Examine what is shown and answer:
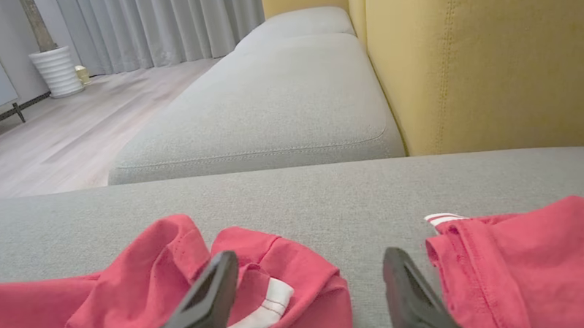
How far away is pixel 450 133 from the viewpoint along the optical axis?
550 millimetres

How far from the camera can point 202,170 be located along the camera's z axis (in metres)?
0.655

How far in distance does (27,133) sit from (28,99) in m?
1.051

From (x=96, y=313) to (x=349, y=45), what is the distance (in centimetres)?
125.0

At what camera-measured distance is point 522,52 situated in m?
0.478

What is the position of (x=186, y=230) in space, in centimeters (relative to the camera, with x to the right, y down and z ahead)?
(-5.6, 3.5, 18.9)

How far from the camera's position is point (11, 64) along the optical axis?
3.162m

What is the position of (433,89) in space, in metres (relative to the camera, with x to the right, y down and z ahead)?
(0.209, -0.108, 0.549)

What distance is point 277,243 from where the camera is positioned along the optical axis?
23.0 cm

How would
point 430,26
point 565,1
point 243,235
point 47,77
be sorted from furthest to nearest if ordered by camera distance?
point 47,77
point 430,26
point 565,1
point 243,235

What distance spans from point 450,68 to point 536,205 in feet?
0.872

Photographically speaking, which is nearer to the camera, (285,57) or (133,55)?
(285,57)

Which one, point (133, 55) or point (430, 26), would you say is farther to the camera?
point (133, 55)

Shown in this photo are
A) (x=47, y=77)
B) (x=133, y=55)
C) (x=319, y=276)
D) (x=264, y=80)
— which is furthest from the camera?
(x=133, y=55)

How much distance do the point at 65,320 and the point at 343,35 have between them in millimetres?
1469

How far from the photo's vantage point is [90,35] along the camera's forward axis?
3.973 meters

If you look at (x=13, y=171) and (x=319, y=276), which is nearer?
(x=319, y=276)

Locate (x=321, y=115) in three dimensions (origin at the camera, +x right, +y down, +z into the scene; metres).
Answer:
(0.055, -0.088, 0.693)

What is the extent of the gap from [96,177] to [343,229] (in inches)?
60.17

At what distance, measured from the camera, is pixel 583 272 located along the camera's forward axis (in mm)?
186

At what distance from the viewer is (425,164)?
1.392 feet

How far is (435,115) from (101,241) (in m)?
0.482

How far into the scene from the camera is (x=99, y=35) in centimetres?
396.4
